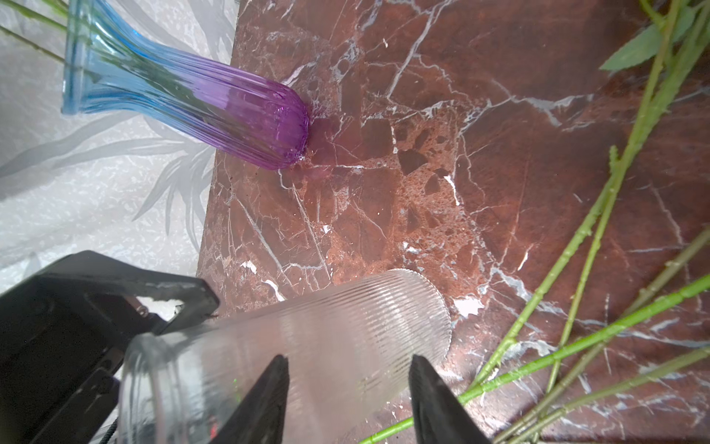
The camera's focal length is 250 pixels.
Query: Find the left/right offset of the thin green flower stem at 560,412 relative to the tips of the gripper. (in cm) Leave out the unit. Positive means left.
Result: -14.2
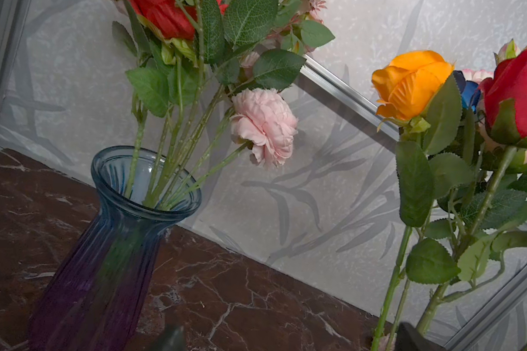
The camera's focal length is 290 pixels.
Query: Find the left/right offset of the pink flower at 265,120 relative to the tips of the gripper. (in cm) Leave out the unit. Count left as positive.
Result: 1.8
